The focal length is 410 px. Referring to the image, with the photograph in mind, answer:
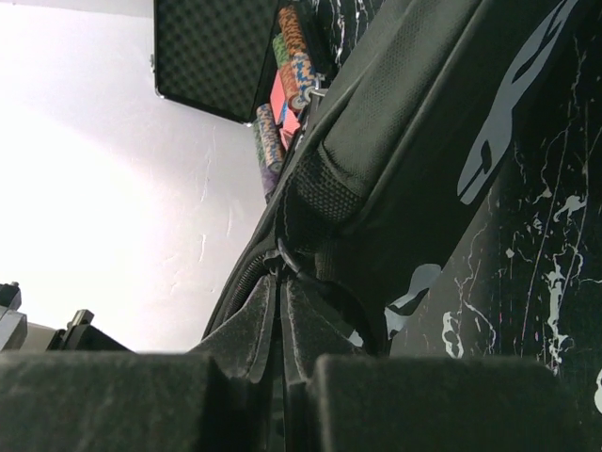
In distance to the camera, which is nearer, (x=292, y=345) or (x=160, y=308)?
(x=292, y=345)

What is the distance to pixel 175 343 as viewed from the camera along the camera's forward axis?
837 mm

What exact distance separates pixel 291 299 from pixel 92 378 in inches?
3.27

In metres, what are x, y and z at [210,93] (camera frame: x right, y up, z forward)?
(-0.181, 0.262, 0.801)

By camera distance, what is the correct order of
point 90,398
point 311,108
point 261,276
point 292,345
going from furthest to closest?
1. point 311,108
2. point 261,276
3. point 292,345
4. point 90,398

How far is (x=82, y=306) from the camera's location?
0.77m

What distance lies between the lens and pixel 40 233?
74.6 centimetres

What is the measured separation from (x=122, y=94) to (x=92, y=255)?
32.5cm

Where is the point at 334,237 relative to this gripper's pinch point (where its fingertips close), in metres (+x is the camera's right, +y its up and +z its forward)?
(0.020, 0.017, 0.000)

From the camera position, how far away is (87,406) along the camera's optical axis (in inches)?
1.18

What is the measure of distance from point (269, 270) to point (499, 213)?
0.725 feet

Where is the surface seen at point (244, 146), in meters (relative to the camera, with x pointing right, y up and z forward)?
(-0.125, 0.173, 0.884)

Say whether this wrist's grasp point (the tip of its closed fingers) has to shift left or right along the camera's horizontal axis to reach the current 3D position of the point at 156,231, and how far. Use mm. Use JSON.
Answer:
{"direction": "left", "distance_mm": 289}

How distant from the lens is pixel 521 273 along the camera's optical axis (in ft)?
0.91

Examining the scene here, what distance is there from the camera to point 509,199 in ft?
0.94

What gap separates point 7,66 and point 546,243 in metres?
0.89

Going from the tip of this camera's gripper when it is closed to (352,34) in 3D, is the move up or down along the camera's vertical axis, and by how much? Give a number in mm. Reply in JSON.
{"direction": "up", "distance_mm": 256}

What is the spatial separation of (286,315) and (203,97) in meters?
0.78

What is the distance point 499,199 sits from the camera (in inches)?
11.63

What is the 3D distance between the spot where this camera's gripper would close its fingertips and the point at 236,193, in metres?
0.75

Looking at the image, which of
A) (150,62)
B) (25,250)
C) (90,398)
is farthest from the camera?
(150,62)

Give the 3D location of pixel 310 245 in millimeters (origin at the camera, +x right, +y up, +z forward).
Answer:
(3, -7, 141)

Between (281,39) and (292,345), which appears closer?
(292,345)

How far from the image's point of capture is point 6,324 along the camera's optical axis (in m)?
0.22

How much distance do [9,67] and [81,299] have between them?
0.46 m

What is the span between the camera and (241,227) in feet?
2.90
